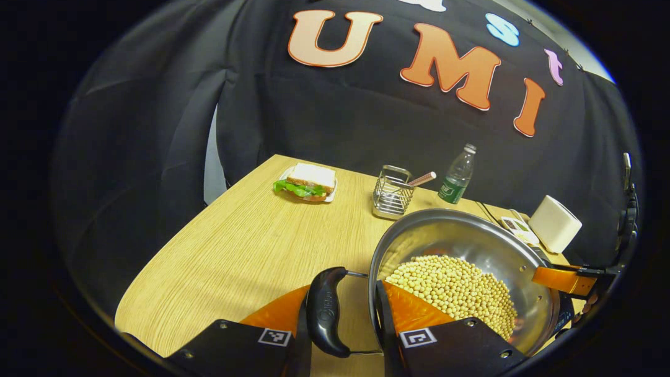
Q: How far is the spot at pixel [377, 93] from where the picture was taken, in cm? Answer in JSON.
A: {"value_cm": 59.3}
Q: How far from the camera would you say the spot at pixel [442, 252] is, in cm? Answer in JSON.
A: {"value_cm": 24.5}
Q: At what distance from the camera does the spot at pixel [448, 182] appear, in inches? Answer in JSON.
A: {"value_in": 17.7}
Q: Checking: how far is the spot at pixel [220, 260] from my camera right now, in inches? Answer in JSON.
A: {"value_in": 9.5}
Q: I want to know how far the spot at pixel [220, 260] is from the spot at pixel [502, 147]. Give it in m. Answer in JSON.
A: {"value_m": 0.936}
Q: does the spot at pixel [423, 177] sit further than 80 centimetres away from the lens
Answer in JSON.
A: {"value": false}
